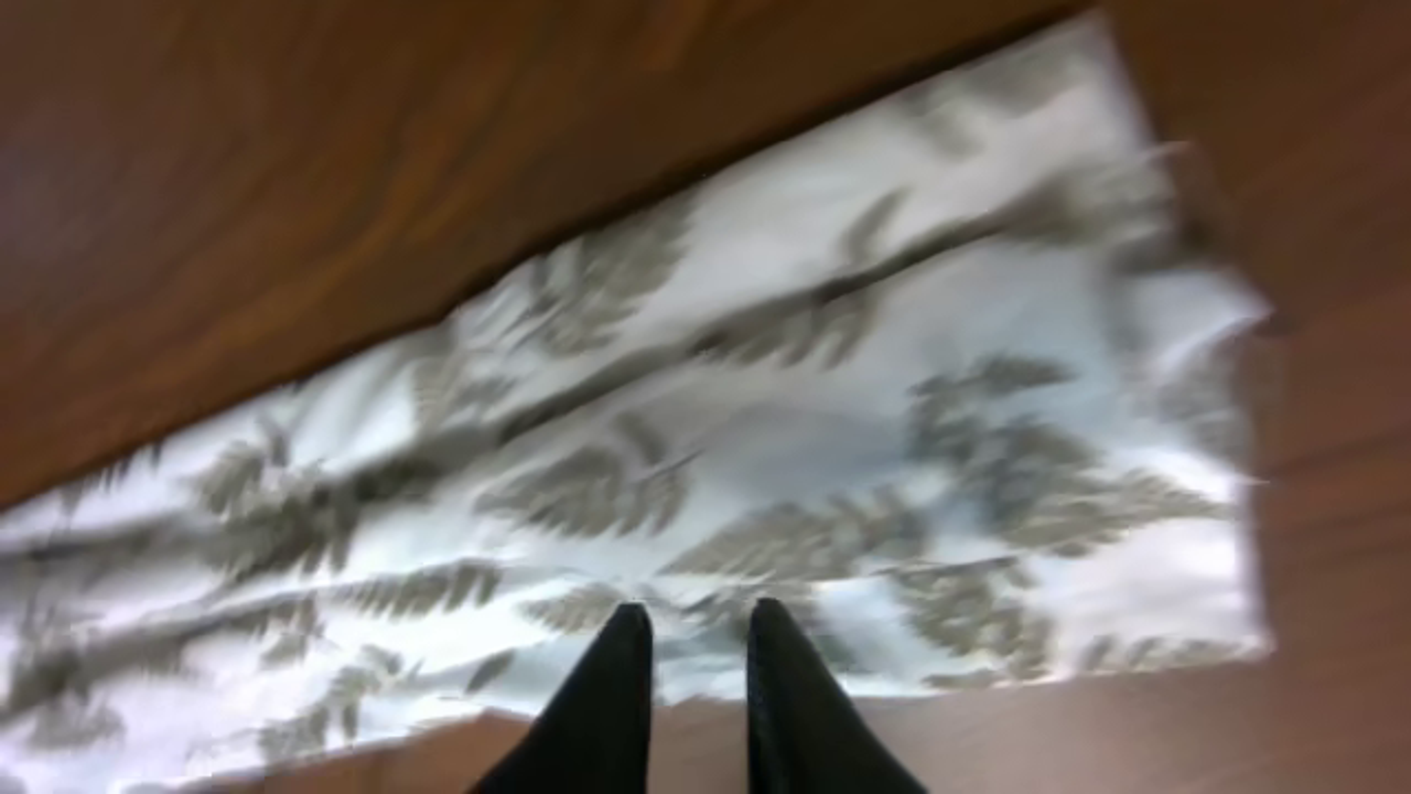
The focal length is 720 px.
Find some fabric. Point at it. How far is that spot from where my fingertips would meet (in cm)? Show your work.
Where the fingertips would meet: pixel (697, 656), depth ≈ 9.5 cm
Fabric: pixel (841, 395), depth ≈ 25.6 cm
Forward = object depth − fingertip depth = 25.6 − 9.5 = 16.1 cm
Right of the fingertips ≈ 5.1 cm
Down from the fingertips ≈ -3.4 cm
Total distance = √(forward² + right² + down²) = √(16.1² + 5.1² + (-3.4)²) = 17.2 cm
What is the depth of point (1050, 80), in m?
0.220
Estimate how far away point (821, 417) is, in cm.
25.9
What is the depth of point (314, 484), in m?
0.325
